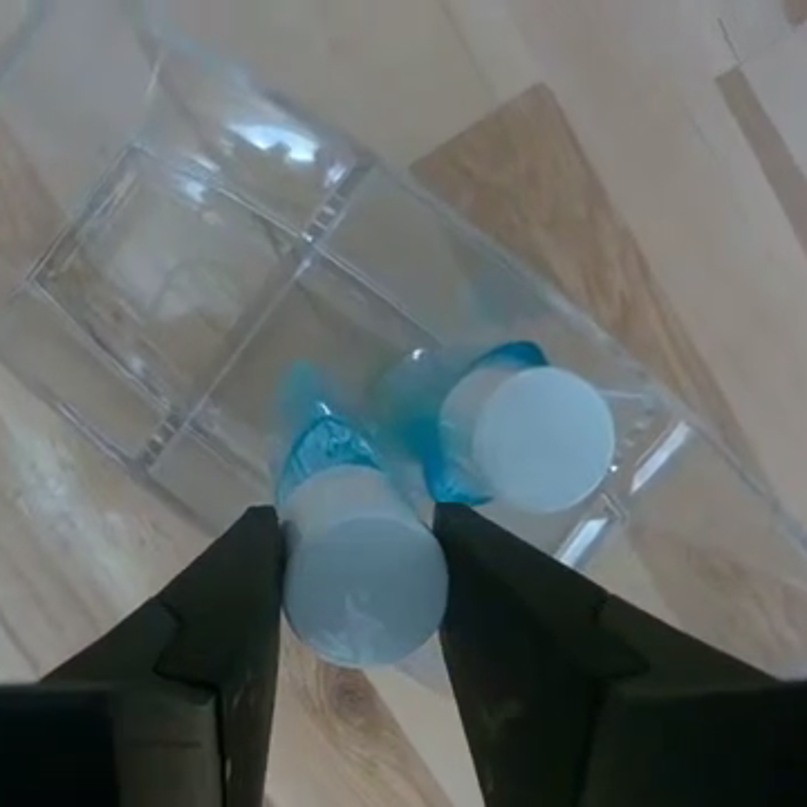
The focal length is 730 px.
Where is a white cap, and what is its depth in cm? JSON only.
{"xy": [364, 597], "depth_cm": 9.3}
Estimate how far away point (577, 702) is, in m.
0.062
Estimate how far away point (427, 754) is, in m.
0.215
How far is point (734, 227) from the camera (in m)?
0.213
